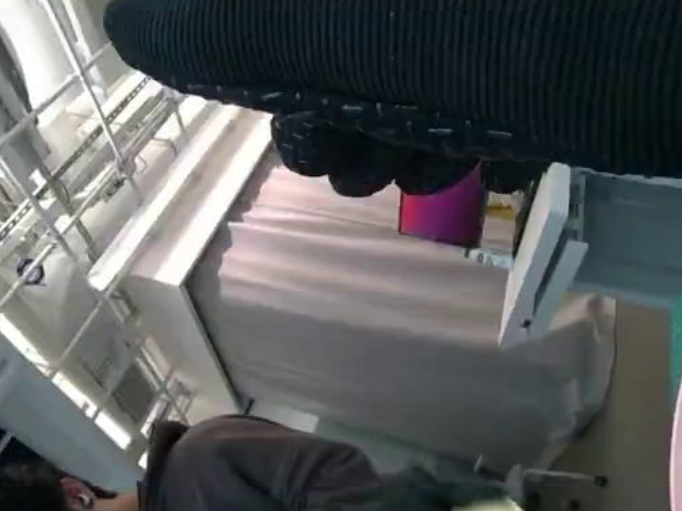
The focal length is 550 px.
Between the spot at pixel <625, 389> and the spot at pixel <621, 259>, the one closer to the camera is the spot at pixel <621, 259>.
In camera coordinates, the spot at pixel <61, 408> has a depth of 9.0 ft.
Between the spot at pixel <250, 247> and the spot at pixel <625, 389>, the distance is 7.7 ft.
